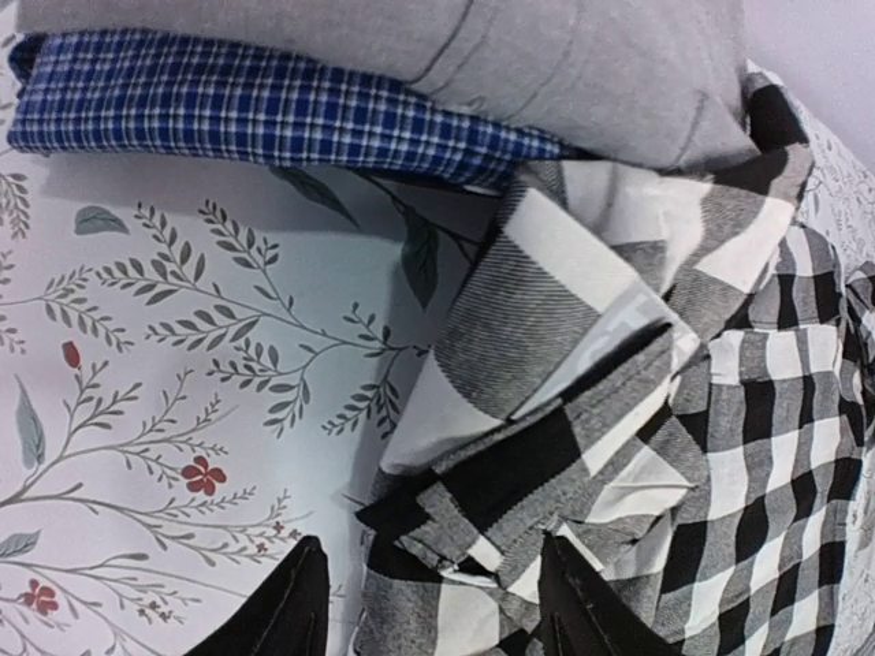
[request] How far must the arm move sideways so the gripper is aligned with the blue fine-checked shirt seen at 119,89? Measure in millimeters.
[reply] left by 83
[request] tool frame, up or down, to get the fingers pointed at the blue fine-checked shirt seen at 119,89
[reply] up
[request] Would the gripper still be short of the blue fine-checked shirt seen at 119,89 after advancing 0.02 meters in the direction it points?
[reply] yes
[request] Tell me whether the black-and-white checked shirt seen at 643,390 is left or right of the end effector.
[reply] right
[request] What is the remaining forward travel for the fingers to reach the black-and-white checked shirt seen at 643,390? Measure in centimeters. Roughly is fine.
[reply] 5
